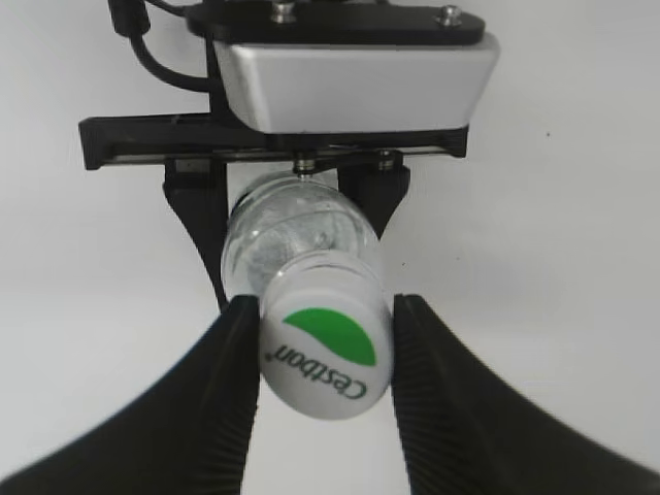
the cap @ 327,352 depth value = 10.5 centimeters
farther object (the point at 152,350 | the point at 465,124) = the point at 152,350
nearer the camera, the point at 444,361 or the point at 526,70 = the point at 444,361
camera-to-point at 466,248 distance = 29.3 centimeters
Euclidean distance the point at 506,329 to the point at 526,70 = 14.9 centimeters
